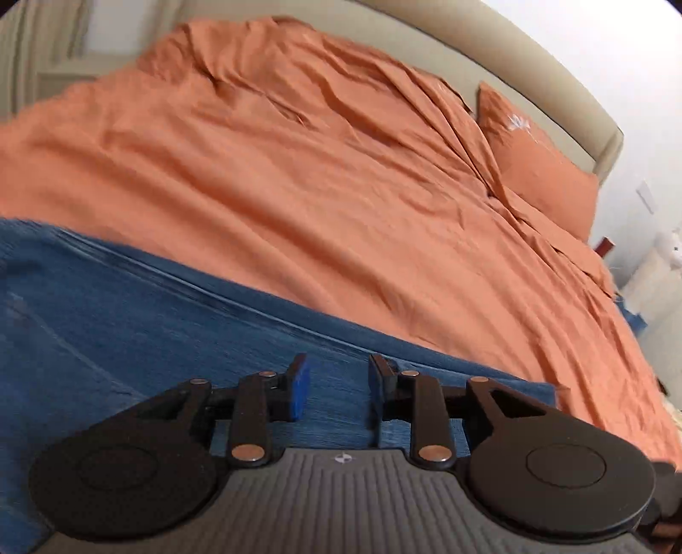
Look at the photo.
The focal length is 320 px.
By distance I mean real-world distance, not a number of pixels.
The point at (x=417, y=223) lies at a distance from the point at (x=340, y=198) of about 135 millimetres.
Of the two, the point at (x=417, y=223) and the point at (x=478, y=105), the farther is the point at (x=478, y=105).
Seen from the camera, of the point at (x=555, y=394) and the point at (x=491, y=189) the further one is the point at (x=491, y=189).
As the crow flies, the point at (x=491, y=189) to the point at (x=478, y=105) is 430 millimetres.
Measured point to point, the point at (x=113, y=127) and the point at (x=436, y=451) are 539 millimetres apart.
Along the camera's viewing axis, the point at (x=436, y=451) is 60 millimetres out.
